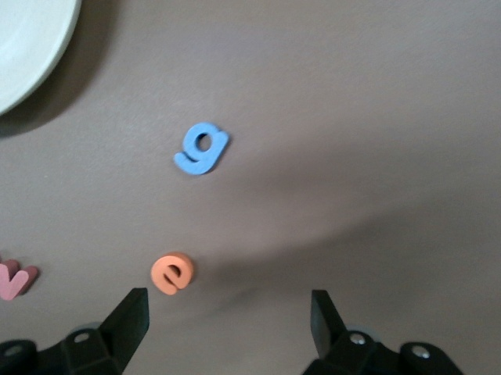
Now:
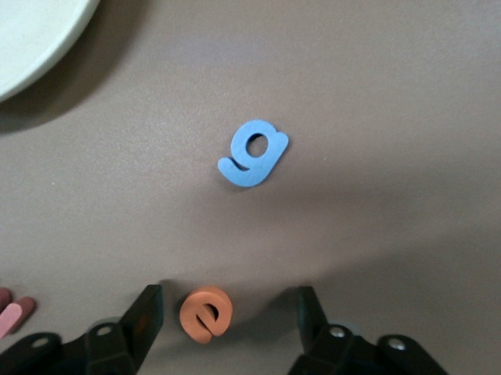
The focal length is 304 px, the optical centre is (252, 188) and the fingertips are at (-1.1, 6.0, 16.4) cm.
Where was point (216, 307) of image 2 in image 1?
[179, 267]
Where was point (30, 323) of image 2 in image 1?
[36, 285]
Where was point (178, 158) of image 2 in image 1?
[144, 154]
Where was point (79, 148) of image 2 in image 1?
[65, 147]
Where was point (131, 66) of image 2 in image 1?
[104, 79]
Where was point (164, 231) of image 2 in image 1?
[136, 211]
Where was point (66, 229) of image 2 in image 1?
[59, 212]
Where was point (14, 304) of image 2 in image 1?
[22, 271]
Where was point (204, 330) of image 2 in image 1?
[171, 285]
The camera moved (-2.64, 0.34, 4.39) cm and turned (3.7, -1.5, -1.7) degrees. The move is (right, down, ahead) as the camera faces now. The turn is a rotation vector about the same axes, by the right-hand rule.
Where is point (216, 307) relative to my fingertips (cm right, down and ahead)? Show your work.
Same point in image 1: (179, 267)
Lens distortion: small
Without the rotation = (179, 267) rotated by (-3.7, 1.5, 1.7) degrees = (183, 286)
Shift in x = 183 - 216 = -33 px
Pixels from centre = 183 - 252 = -69 px
Depth = (focal length · move right - pixels from centre · move ahead) / shift = (304 · (-2.64) - (-69) · 4.39) / (-33) = (-802.56 - (-302.91)) / (-33) = -499.65 / (-33) = 15.1 cm
Right of the camera = (x - centre x) · depth / focal length = (216 - 252) · 15.1 / 304 = -1.8 cm
Down from the camera = (y - centre y) · depth / focal length = (307 - 188) · 15.1 / 304 = 5.9 cm
Offset = (right, down, depth) - fingertips = (-1.8, 5.9, 15.1) - (-1.1, 6.0, 16.4) = (-0.7, -0.1, -1.3) cm
Between the fingers? yes
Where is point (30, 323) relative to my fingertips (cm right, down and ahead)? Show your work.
Same point in image 1: (36, 285)
Lens distortion: small
Without the rotation = (36, 285) rotated by (-3.7, 1.5, 1.7) degrees = (40, 299)
Shift in y = 299 - 323 = -24 px
Pixels from centre = 299 - 188 = 111 px
Depth = (focal length · move down - pixels from centre · move ahead) / shift = (304 · 0.34 - 111 · 4.39) / (-24) = (103.36 - 487.29) / (-24) = -383.93 / (-24) = 16.0 cm
Right of the camera ≈ -11.9 cm
Down from the camera ≈ 7.2 cm
Offset = (right, down, depth) - fingertips = (-11.9, 7.2, 16.0) - (-1.1, 6.0, 16.4) = (-10.8, 1.2, -0.4) cm
Between the fingers? no
